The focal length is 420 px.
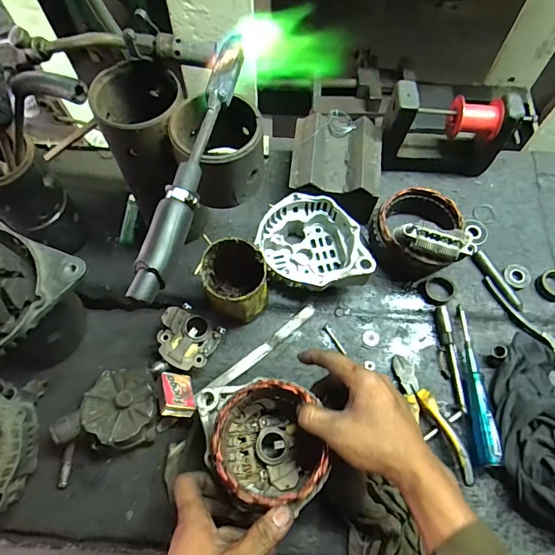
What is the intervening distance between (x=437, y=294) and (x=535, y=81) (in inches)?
31.80

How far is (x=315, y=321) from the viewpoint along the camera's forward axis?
56.4 cm

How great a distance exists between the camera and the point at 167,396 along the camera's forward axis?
0.490m

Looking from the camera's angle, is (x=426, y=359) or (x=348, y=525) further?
(x=426, y=359)

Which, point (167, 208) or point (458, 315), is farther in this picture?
point (458, 315)

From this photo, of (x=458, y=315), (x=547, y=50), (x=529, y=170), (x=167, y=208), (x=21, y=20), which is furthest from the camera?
(x=547, y=50)

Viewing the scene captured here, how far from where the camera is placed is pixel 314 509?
0.476 metres

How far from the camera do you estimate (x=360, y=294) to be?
58.2cm

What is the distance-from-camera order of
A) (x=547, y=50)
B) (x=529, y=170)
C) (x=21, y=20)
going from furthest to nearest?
1. (x=547, y=50)
2. (x=529, y=170)
3. (x=21, y=20)

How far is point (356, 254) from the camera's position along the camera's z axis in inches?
20.66

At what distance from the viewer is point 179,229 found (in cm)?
34.6

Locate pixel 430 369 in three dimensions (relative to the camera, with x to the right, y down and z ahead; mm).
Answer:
(197, 119, 546)

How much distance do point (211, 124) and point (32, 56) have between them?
8.84 inches

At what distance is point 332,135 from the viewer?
1.928 ft

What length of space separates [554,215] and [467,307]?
0.750ft

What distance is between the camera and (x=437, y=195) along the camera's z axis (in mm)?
577

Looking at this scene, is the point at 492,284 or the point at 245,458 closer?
the point at 245,458

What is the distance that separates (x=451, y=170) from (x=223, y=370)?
1.503 feet

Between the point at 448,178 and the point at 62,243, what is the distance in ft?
1.877

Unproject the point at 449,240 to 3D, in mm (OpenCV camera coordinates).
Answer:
(202, -43, 496)

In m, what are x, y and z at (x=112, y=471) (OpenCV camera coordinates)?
(-0.194, 0.228, 0.497)

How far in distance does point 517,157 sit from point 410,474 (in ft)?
1.856

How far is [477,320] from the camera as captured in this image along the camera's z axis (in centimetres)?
57.6
